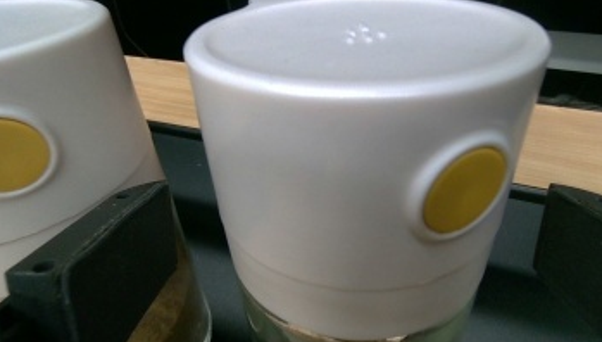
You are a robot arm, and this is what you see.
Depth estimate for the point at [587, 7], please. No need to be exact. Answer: 139 centimeters
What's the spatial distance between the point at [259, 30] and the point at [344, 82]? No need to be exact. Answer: 3 centimeters
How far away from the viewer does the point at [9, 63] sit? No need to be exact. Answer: 6 centimeters
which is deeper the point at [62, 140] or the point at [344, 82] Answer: The point at [62, 140]
